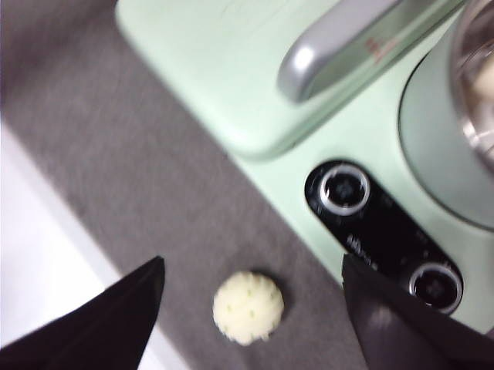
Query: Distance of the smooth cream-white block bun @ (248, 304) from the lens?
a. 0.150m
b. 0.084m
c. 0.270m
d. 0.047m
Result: c
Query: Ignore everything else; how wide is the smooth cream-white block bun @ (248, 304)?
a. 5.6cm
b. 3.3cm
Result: a
